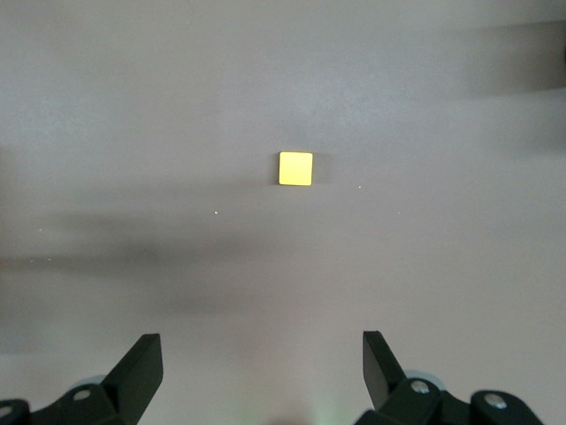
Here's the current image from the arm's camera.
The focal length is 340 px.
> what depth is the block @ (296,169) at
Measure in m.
Close to 0.522 metres.
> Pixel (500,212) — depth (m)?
About 0.580 metres from the camera.
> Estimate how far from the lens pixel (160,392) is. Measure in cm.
Approximately 67.1 centimetres.
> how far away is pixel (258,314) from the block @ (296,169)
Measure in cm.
Roughly 28.3 centimetres.
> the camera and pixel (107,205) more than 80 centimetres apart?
No
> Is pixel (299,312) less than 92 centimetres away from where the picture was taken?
Yes
